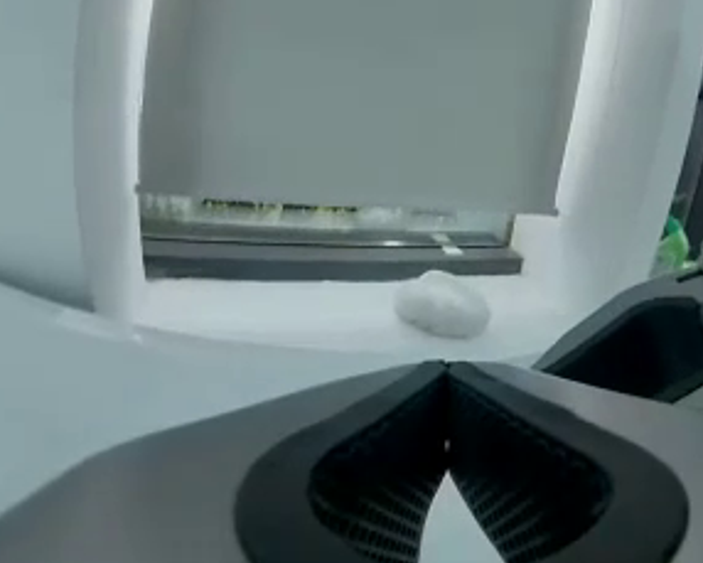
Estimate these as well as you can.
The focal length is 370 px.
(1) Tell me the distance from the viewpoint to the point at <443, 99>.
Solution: 0.523m
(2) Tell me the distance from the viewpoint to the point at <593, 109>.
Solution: 0.528m
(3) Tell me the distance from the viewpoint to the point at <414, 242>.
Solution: 0.826m
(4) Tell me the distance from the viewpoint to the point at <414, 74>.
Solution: 0.500m
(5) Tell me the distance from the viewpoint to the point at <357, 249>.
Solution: 0.780m
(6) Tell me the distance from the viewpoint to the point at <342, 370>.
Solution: 0.404m
